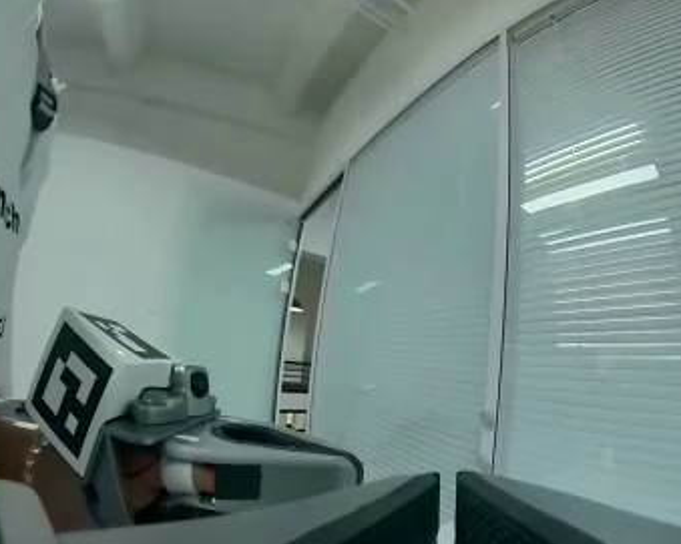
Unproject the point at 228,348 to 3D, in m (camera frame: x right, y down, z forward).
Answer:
(-0.948, 0.594, 2.567)

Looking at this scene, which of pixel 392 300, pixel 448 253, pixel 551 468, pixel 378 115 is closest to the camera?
pixel 551 468

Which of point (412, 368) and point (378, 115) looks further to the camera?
point (378, 115)

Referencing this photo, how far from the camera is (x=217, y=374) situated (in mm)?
2495

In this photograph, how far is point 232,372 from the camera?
2534mm

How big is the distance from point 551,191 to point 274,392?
101.88 inches

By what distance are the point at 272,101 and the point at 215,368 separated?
257.3 cm

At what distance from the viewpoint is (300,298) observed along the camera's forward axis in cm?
277.1

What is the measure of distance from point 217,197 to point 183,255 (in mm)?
567

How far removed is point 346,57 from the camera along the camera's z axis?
2630 mm

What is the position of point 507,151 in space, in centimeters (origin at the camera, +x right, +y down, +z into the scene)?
(42.0, -34.6, 72.6)

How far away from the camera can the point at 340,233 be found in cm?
180.1

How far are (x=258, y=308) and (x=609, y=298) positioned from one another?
2.604 m

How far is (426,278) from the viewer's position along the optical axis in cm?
91.0

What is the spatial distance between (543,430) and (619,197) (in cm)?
48.6

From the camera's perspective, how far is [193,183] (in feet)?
8.976

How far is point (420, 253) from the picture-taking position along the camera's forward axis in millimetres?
979

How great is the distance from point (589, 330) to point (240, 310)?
2599mm

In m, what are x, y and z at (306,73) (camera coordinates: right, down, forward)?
(-0.418, -1.849, 2.818)

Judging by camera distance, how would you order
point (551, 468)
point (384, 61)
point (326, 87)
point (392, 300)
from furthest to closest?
point (326, 87) > point (384, 61) > point (392, 300) > point (551, 468)

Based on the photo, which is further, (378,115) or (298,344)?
(298,344)

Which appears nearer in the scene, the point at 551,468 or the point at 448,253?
the point at 551,468

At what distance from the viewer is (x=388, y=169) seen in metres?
1.419
